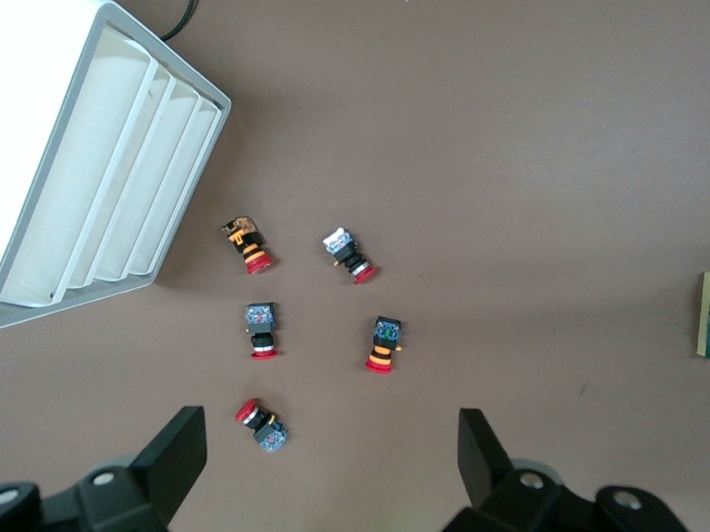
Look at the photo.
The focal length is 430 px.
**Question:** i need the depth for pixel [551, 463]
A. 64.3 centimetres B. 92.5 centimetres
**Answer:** A.

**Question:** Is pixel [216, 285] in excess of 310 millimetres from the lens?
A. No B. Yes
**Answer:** B.

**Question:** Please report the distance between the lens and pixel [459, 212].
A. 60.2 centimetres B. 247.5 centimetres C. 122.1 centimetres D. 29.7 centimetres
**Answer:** A.

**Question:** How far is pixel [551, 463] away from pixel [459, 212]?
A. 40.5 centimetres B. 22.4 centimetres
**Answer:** A.

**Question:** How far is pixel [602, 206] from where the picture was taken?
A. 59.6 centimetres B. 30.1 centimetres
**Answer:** A.

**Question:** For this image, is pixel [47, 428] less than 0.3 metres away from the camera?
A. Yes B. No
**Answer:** B.

